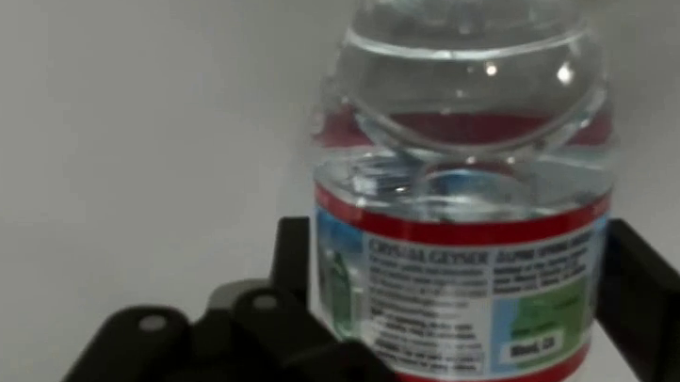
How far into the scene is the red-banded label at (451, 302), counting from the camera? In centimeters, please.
13.4cm

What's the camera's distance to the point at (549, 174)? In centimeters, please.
13.0cm

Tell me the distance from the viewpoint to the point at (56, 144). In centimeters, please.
18.9cm

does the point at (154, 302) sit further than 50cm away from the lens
no

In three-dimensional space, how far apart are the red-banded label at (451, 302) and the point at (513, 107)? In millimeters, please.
39mm

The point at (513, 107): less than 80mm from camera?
no

